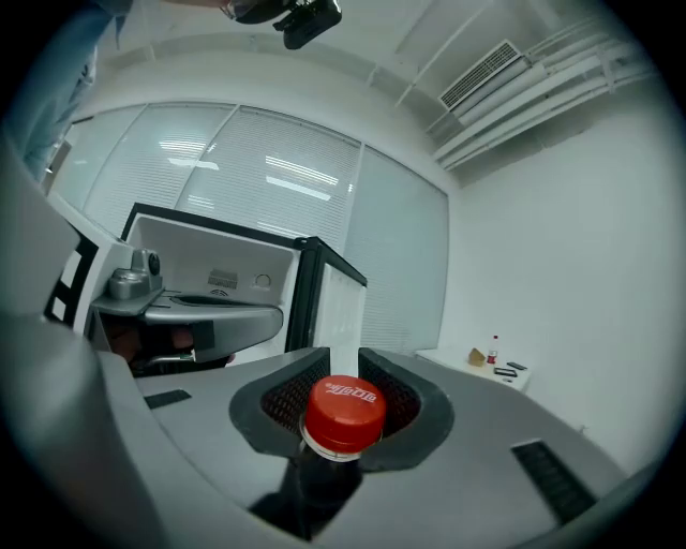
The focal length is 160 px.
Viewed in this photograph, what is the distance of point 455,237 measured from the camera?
1.49 m

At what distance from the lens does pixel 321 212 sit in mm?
1000

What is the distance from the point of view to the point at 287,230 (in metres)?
0.92

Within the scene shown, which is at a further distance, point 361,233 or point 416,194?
point 416,194

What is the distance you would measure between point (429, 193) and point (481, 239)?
27.61 inches

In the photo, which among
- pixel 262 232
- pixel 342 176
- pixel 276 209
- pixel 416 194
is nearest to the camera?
pixel 262 232

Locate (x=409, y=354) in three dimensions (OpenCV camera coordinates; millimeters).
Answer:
(537, 714, 1205)

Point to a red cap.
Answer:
[344, 410]

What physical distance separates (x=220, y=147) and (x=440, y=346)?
2.40 meters

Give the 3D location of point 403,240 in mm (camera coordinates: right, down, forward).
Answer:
(461, -227, 1236)

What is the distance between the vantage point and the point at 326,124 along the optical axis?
1.04 metres

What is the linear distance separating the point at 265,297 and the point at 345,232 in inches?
28.21

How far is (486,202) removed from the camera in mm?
1307

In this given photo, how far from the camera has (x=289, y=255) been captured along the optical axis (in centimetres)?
33.9

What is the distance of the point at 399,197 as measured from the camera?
1255mm

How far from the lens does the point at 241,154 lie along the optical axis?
818 mm

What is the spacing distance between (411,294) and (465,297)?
0.64 meters

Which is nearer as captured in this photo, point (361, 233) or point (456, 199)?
point (361, 233)
